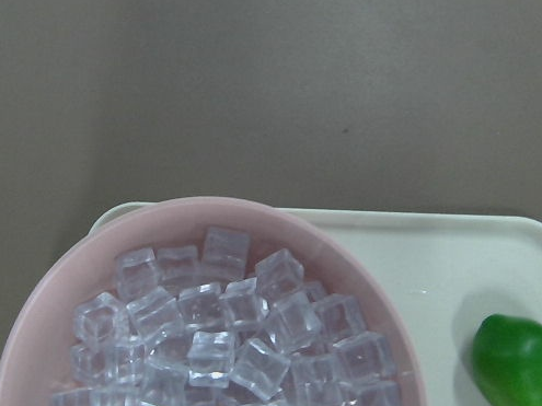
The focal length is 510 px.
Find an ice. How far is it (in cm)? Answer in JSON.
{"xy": [102, 316], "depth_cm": 28.4}
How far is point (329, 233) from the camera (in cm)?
33.5
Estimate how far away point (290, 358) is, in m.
0.263
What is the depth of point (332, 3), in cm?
36.4
